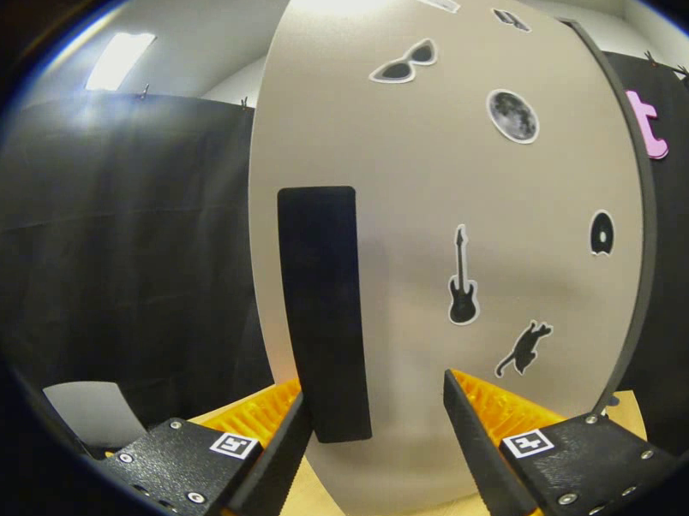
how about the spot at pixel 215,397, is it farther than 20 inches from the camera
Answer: yes
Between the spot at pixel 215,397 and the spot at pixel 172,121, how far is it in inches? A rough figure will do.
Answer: 48 inches
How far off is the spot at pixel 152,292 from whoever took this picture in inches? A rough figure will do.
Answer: 31 inches
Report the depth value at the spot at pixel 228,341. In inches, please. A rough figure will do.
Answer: 39 inches
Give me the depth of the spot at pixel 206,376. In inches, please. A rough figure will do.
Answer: 35 inches
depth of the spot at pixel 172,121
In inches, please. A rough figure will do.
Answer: 31 inches
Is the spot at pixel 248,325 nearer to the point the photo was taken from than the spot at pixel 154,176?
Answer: no
